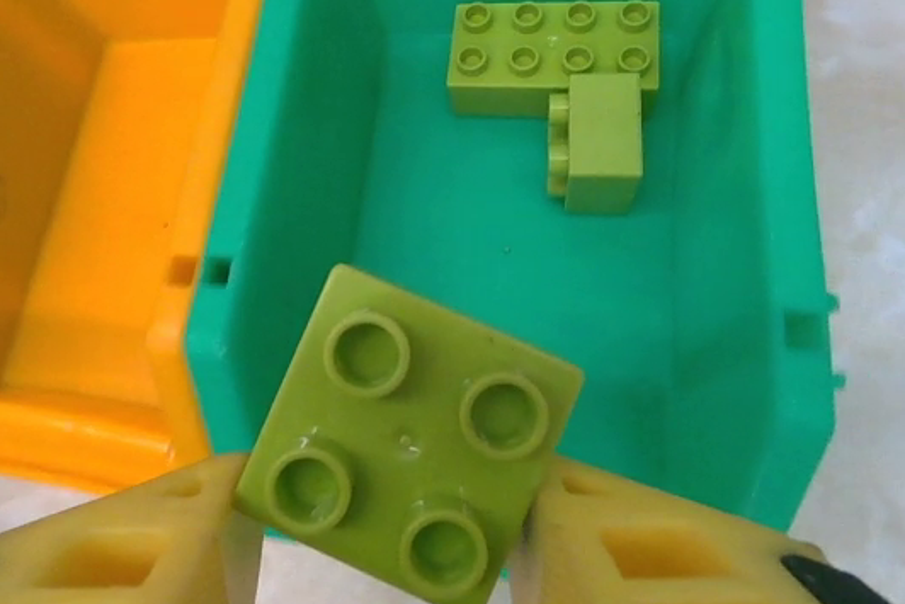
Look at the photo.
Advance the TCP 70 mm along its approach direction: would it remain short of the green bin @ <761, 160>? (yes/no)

No

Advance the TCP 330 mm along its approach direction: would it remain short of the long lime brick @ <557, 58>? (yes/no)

No

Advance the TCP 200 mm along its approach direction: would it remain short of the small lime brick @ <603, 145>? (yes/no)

No

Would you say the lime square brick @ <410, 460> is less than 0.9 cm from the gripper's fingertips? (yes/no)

No

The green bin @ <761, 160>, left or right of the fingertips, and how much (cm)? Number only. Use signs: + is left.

-7.3

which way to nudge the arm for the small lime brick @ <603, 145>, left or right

right

